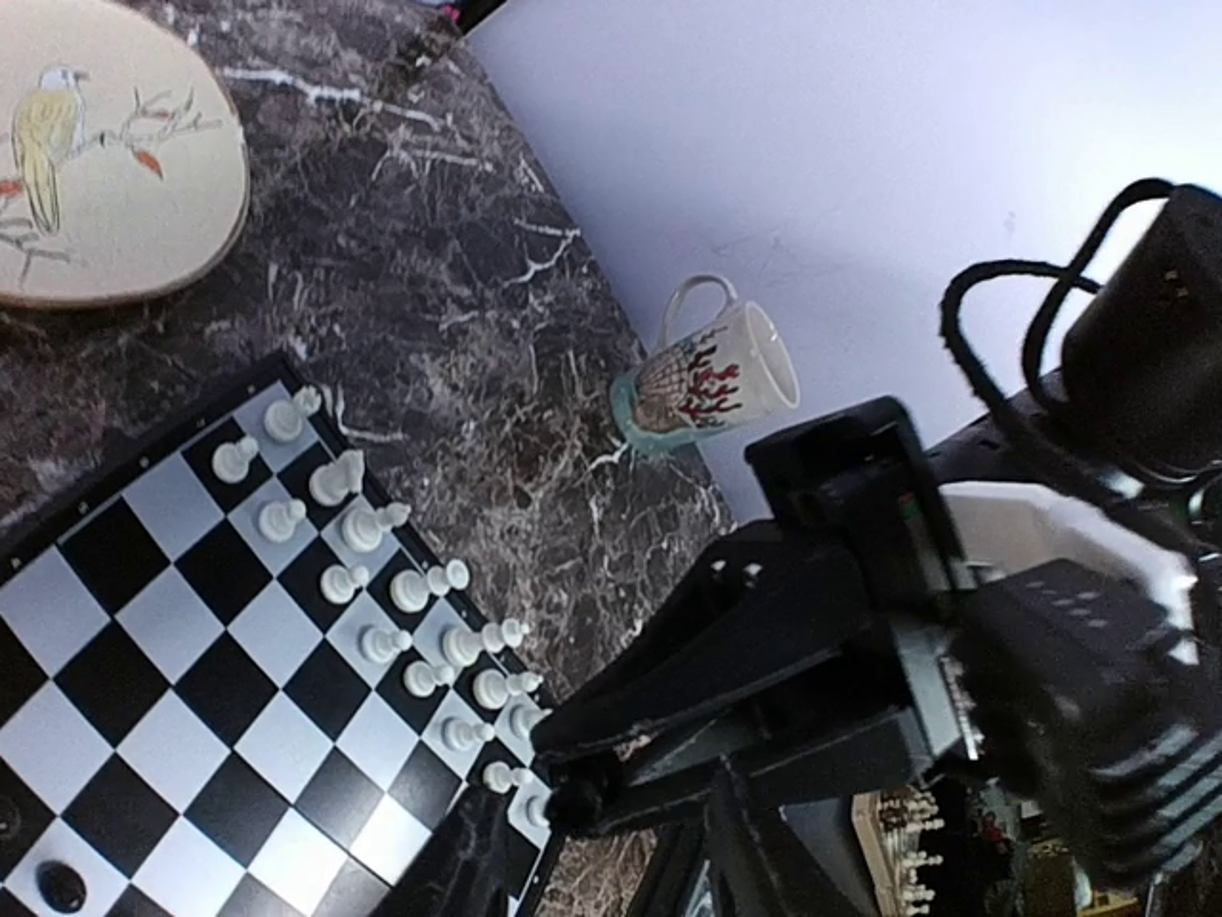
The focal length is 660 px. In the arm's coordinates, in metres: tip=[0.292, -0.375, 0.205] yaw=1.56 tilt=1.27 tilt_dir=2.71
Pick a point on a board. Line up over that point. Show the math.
Board: at (210, 753)
Going straight down, the gripper lands at: (610, 808)
Gap right in the picture ≈ -0.001 m
Gap up in the picture ≈ 0.019 m
Picture right, in the arm's axes = (cos(yaw), sin(yaw)) = (cos(1.56), sin(1.56)) = (0.011, 1.000)
Picture up, in the arm's axes = (-sin(yaw), cos(yaw)) = (-1.000, 0.011)
Move = gap right * picture right + gap up * picture up = -0.001 * (0.011, 1.000) + 0.019 * (-1.000, 0.011) = (-0.019, -0.001) m
New position = tip + move = (0.292, -0.375) + (-0.019, -0.001) = (0.273, -0.376) m
Distance to move = sqrt((-0.019)^2 + (-0.001)^2) = 0.019 m
Lined up to begin with (within 0.02 m)? 0.019 < 0.02, so yes
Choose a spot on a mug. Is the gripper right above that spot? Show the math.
Mug: at (707, 383)
Going straight down, the gripper lands at: (610, 808)
Gap right in the picture ≈ 0.253 m
Gap up in the picture ≈ 0.332 m
Picture right, in the arm's axes = (cos(yaw), sin(yaw)) = (cos(1.56), sin(1.56)) = (0.011, 1.000)
Picture up, in the arm's axes = (-sin(yaw), cos(yaw)) = (-1.000, 0.011)
Move = gap right * picture right + gap up * picture up = 0.253 * (0.011, 1.000) + 0.332 * (-1.000, 0.011) = (-0.329, 0.257) m
New position = tip + move = (0.292, -0.375) + (-0.329, 0.257) = (-0.037, -0.118) m
Distance to move = sqrt((-0.329)^2 + 0.257^2) = 0.417 m
Lined up (within 0.02 m)? 0.417 >= 0.02, so no
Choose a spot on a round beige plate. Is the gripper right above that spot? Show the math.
Round beige plate: at (125, 170)
Going straight down, the gripper lands at: (610, 808)
Gap right in the picture ≈ -0.138 m
Gap up in the picture ≈ 0.236 m
Picture right, in the arm's axes = (cos(yaw), sin(yaw)) = (cos(1.56), sin(1.56)) = (0.011, 1.000)
Picture up, in the arm's axes = (-sin(yaw), cos(yaw)) = (-1.000, 0.011)
Move = gap right * picture right + gap up * picture up = -0.138 * (0.011, 1.000) + 0.236 * (-1.000, 0.011) = (-0.238, -0.135) m
New position = tip + move = (0.292, -0.375) + (-0.238, -0.135) = (0.054, -0.510) m
Distance to move = sqrt((-0.238)^2 + (-0.135)^2) = 0.274 m
Lined up (within 0.02 m)? 0.274 >= 0.02, so no
